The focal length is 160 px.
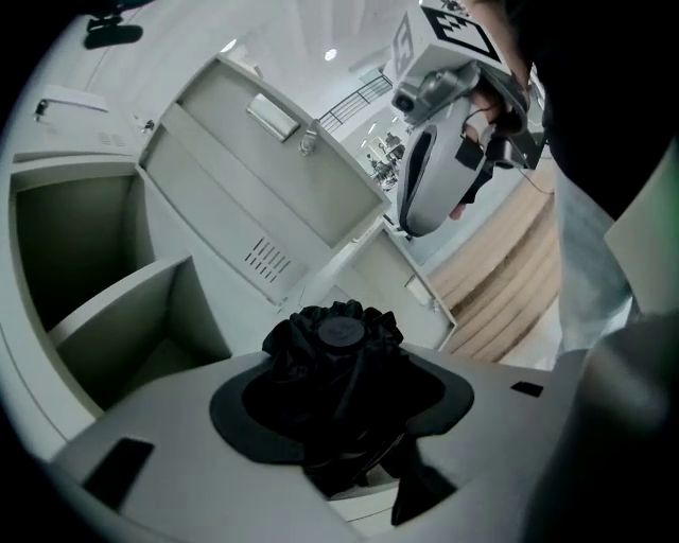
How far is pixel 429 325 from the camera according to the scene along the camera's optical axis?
0.417m

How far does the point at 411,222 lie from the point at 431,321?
16.56 inches

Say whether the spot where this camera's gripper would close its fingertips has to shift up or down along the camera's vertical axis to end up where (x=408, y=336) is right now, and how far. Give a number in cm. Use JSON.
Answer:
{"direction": "down", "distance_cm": 12.1}

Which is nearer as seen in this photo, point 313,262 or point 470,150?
point 470,150

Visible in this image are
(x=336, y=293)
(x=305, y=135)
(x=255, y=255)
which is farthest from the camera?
(x=336, y=293)

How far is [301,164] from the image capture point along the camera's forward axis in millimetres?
200

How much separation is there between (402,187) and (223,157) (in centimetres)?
25.2

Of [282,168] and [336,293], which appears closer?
[282,168]

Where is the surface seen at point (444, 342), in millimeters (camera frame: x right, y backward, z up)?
(340, -444, -236)

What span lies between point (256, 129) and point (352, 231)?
0.213 metres

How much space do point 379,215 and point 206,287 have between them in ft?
1.148

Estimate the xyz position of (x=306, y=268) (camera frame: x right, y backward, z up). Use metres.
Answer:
(-0.054, -0.251, 0.002)

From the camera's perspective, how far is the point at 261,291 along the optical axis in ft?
0.862

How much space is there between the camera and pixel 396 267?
1.140ft

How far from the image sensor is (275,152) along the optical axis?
19.0 cm

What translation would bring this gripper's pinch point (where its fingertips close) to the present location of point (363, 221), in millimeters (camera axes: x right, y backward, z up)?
(26, -117, 125)

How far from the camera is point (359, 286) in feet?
1.017

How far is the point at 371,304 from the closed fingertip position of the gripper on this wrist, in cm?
22.4

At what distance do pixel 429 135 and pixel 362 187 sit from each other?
127 millimetres

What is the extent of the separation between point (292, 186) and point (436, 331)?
0.532 meters

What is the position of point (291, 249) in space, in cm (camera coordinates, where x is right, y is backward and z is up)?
(-7.5, -23.9, 3.2)

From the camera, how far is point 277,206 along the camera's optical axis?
21.0cm

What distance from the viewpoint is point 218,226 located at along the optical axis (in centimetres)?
22.2

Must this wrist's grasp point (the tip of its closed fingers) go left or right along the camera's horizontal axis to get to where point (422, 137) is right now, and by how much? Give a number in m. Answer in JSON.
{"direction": "right", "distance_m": 0.060}

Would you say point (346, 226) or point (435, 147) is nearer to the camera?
point (435, 147)

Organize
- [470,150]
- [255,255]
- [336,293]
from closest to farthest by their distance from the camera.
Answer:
[470,150]
[255,255]
[336,293]

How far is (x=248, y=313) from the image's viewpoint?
29.3 cm
